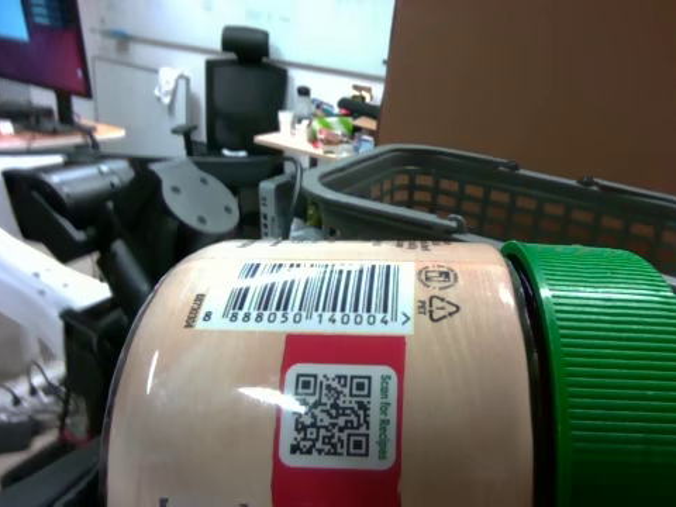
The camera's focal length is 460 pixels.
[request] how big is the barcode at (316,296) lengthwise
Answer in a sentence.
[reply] Lengthwise, the barcode at (316,296) comes in at around 31 millimetres.
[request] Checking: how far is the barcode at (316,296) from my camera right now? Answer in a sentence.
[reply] Looking through the camera, the barcode at (316,296) is about 71 millimetres away.
